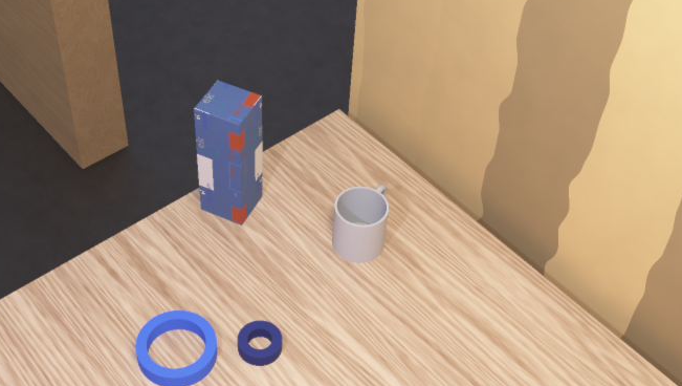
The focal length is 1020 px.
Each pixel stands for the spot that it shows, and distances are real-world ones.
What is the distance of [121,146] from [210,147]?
1516 mm

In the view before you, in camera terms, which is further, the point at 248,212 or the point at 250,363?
the point at 248,212

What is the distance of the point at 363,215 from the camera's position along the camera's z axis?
147.9 centimetres

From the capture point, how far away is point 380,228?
55.40 inches

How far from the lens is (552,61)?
4.201 feet

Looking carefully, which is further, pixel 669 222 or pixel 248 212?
pixel 248 212

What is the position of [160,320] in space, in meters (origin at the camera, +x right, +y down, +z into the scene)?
(-0.235, 0.166, 1.332)

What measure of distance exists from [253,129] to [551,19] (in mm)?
418

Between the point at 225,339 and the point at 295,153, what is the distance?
14.07 inches

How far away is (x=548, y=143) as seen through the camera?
1.36 meters

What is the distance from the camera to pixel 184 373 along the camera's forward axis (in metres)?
1.28

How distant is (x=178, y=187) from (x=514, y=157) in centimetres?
150.4

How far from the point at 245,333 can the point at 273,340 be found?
1.52 inches

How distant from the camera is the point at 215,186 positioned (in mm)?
1443

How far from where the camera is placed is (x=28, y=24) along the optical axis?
2.57 meters

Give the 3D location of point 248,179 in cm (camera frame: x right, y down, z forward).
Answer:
(-13.0, -1.8, 143.9)

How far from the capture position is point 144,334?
4.319 ft

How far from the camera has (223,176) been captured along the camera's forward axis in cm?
142.0

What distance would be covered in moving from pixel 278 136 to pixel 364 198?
1491mm

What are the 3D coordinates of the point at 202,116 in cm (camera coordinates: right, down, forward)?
(-18.3, -10.1, 135.2)
